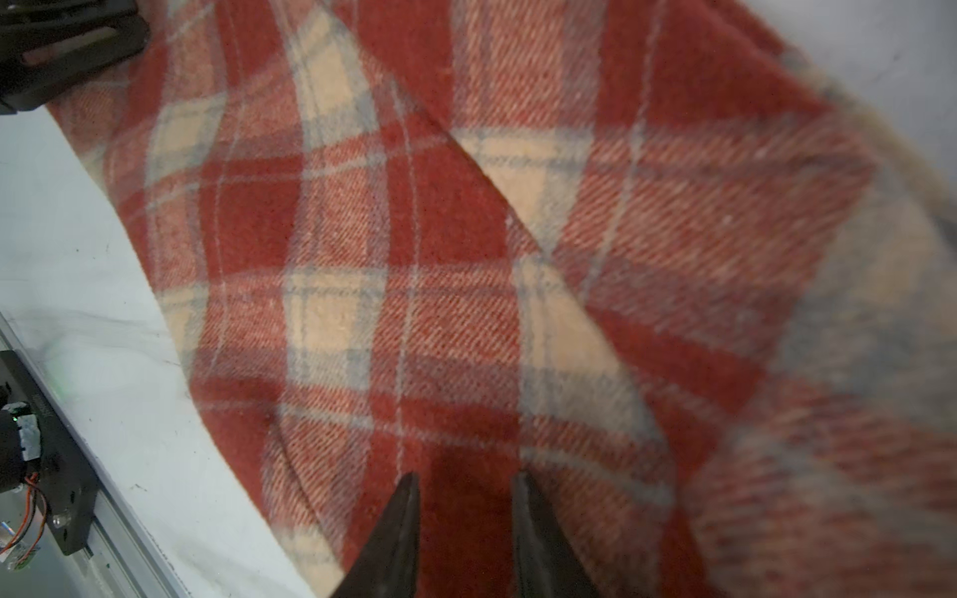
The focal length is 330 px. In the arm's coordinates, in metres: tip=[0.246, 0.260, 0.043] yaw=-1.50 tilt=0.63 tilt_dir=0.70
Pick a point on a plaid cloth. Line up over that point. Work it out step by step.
Plaid cloth: at (506, 235)
Going straight down, the gripper lands at: (479, 476)
Offset right in the image ≈ 0.009 m
Offset up in the image ≈ 0.069 m
Image right, in the arm's axes = (cos(yaw), sin(yaw)) = (cos(-1.50), sin(-1.50)) = (0.071, -0.997)
Image up, in the arm's axes = (-sin(yaw), cos(yaw)) = (0.997, 0.071)
Move = offset right * image right + offset up * image up = 0.009 * (0.071, -0.997) + 0.069 * (0.997, 0.071) = (0.069, -0.004) m
New position = tip + move = (0.246, 0.260) + (0.069, -0.004) = (0.315, 0.256) m
Distance to move = sqrt(0.069^2 + (-0.004)^2) = 0.069 m
Lined up before moving (within 0.02 m)? 0.069 >= 0.02, so no
